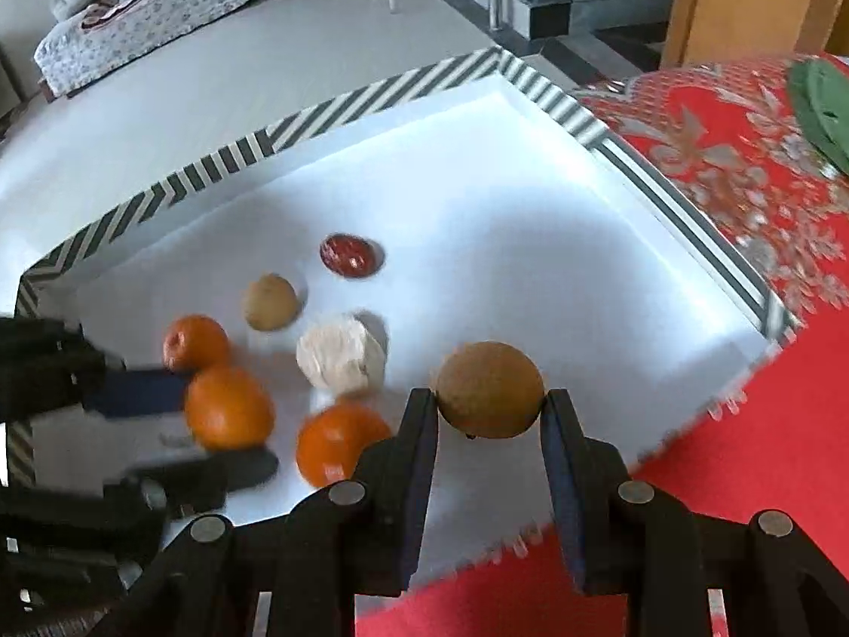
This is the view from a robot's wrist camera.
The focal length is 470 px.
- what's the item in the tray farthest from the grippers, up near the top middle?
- a dark red, wrinkled date-like fruit
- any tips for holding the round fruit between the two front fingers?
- Grip it gently but firmly on both sides so it doesn't bruise or roll out.
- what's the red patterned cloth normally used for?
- covering a table
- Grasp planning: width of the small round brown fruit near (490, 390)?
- 3 centimetres
